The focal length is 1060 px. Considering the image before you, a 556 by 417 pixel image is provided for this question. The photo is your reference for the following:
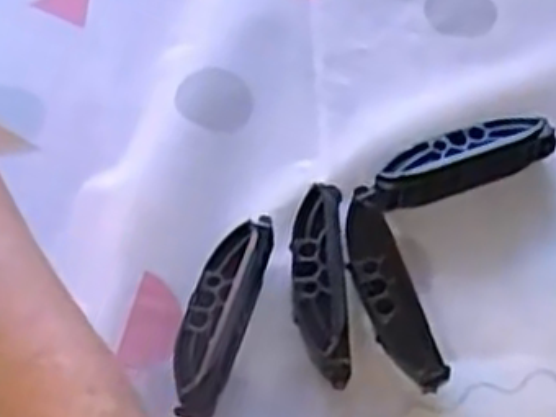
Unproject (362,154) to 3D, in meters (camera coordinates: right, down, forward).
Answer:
(0.034, -0.022, 0.428)

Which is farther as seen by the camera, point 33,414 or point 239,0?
point 239,0

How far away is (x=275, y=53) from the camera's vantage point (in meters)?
0.46

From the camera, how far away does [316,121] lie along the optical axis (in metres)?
0.44

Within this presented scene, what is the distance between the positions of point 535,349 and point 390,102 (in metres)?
0.13

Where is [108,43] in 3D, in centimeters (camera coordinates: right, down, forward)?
(-7.2, -7.0, 45.8)

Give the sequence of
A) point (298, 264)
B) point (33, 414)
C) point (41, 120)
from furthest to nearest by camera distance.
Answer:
point (41, 120)
point (298, 264)
point (33, 414)

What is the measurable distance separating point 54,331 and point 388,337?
0.15 metres

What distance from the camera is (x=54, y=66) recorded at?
17.83 inches

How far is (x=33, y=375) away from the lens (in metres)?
0.24

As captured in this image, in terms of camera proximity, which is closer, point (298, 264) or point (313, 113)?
point (298, 264)

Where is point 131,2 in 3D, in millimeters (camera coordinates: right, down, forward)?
(-64, -90, 472)

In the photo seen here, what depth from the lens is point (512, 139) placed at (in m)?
0.42

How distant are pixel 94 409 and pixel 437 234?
0.662 ft

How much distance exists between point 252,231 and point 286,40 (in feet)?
0.36

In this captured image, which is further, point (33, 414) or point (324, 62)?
point (324, 62)

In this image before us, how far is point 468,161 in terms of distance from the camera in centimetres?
41.2

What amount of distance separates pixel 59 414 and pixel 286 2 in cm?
27.6

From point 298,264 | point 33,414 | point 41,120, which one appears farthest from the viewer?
point 41,120

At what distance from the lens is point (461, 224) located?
41.2 cm

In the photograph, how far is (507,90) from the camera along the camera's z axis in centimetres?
44.9

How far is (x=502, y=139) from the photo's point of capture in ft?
1.37

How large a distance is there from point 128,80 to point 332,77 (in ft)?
0.28
